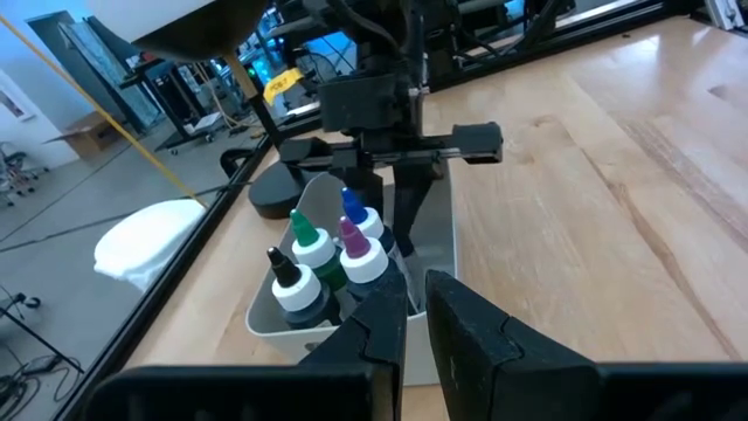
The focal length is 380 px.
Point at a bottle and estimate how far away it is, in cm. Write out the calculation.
Pixel: (302, 294)
Edge pixels: (276, 299), (318, 280)
Span in pixels = sqrt((318 - 276)**2 + (299 - 280)**2) = 46 px
True span ~ 2.7 cm
Distance = focal length * true span / span in pixels = 380 * 2.7 / 46 = 22.3 cm
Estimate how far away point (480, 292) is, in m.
0.30
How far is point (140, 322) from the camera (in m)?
0.42
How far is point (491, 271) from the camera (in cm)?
31.7
